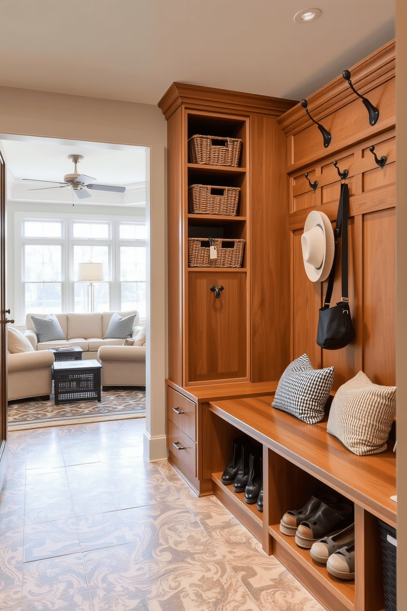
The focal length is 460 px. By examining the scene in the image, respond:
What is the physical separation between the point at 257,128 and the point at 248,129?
0.22 ft

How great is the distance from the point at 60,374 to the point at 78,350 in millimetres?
1071

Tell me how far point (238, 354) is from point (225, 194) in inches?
42.4

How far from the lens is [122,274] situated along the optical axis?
27.1 feet

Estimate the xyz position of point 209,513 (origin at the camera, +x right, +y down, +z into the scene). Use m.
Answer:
(0.03, 1.14, 2.54)

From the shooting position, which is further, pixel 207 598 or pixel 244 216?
pixel 244 216

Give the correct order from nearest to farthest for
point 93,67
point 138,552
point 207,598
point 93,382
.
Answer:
point 207,598 < point 138,552 < point 93,67 < point 93,382

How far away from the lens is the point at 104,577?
1.98 meters

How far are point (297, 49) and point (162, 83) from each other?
859 millimetres

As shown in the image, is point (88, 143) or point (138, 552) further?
point (88, 143)

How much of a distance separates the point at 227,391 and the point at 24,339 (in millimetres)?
3568

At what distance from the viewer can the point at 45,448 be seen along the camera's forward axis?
369cm

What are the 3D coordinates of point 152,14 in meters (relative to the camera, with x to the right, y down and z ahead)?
(-0.24, -1.35, 2.15)

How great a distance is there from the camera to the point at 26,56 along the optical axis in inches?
98.9

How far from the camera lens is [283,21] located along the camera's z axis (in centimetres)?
223

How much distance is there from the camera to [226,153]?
309 cm

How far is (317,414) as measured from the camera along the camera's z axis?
7.77ft

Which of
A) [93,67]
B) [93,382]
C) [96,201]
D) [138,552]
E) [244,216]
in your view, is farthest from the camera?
[96,201]

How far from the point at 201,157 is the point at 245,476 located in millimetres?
1982

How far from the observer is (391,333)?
7.28 feet

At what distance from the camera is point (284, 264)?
3188 millimetres

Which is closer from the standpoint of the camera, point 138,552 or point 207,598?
point 207,598

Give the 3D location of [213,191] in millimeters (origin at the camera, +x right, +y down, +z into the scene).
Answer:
(72, -816, 3334)
